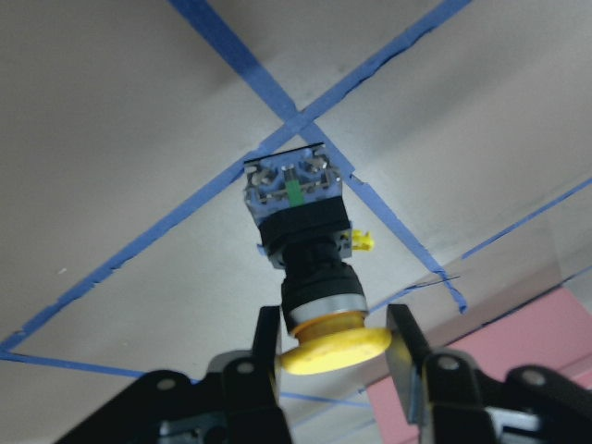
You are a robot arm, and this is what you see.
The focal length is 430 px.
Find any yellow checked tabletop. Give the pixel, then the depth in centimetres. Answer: no yellow checked tabletop visible
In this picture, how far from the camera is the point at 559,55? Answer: approx. 23.6 cm
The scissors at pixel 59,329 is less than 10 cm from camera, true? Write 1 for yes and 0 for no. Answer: no scissors visible
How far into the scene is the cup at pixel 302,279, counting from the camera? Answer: not in this picture
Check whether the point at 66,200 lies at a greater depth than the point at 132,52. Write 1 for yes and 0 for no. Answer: 1
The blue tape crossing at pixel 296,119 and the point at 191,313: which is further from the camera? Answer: the point at 191,313
